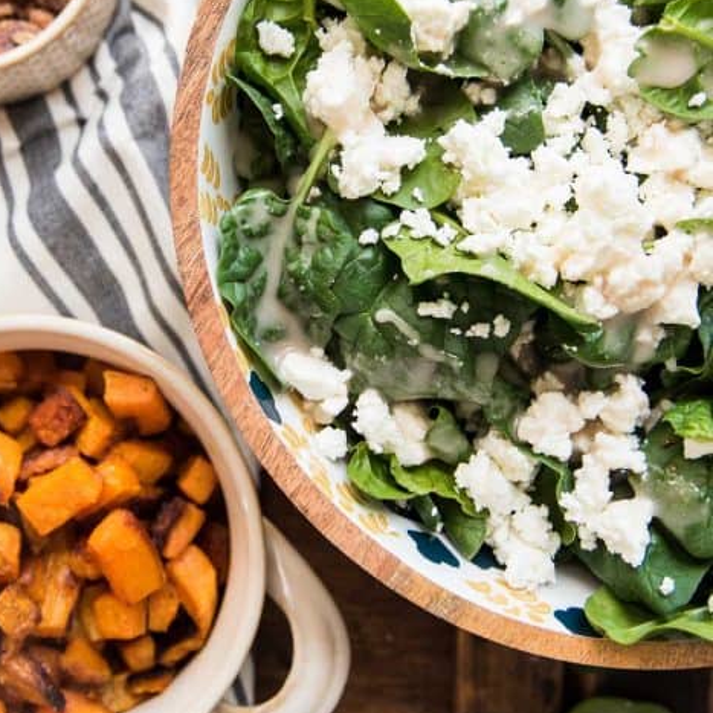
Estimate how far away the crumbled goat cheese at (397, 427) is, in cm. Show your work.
Edge pixels: (353, 423), (431, 452)
True span ~ 2.2 cm
Span in the image = sqrt((431 - 353)**2 + (452 - 423)**2) = 83 px
Focal length ~ 1560 px
Depth = focal length * true span / span in the image = 1560 * 2.2 / 83 = 41.3 cm
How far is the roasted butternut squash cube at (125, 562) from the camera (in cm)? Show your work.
Edge pixels: (103, 518), (151, 596)
True span ~ 2.7 cm
Span in the image = sqrt((151 - 103)**2 + (596 - 518)**2) = 92 px
Depth = focal length * true span / span in the image = 1560 * 2.7 / 92 = 45.8 cm
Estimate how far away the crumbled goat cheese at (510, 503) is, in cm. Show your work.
Edge pixels: (478, 439), (550, 581)
True span ~ 4.3 cm
Span in the image = sqrt((550 - 478)**2 + (581 - 439)**2) = 159 px
Depth = focal length * true span / span in the image = 1560 * 4.3 / 159 = 42.2 cm
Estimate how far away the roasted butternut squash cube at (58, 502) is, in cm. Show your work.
Edge pixels: (21, 518), (98, 473)
True span ~ 2.6 cm
Span in the image = sqrt((98 - 21)**2 + (518 - 473)**2) = 89 px
Depth = focal length * true span / span in the image = 1560 * 2.6 / 89 = 45.6 cm
